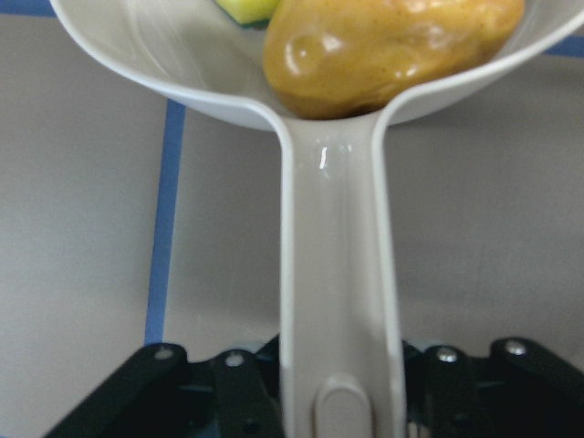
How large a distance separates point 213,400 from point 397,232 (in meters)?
0.136

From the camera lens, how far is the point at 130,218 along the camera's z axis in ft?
0.729

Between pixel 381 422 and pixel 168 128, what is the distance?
0.171 metres

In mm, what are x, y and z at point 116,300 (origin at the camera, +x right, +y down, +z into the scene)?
(-96, 44, 224)

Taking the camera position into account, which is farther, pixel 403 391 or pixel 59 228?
pixel 59 228

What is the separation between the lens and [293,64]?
0.524ft

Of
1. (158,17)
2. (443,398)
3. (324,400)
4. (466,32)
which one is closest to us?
(443,398)

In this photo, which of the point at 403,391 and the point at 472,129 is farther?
the point at 472,129

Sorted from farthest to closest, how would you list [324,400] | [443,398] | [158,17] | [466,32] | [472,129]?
1. [472,129]
2. [158,17]
3. [466,32]
4. [324,400]
5. [443,398]

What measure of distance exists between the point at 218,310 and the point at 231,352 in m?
0.113

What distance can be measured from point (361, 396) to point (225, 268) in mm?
120

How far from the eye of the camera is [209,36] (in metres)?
0.186

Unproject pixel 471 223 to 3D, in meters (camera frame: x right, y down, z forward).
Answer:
(0.084, 0.003, 0.208)

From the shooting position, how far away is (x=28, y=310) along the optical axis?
0.228 m

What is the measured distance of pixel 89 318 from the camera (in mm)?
226

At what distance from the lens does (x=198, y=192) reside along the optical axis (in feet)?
0.717

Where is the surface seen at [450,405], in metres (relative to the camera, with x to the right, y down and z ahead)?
(0.031, 0.039, 0.088)

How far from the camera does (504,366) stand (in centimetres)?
10.2

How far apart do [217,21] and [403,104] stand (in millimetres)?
104

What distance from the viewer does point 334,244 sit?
0.130m

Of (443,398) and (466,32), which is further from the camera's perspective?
(466,32)

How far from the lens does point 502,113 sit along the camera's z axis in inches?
8.05
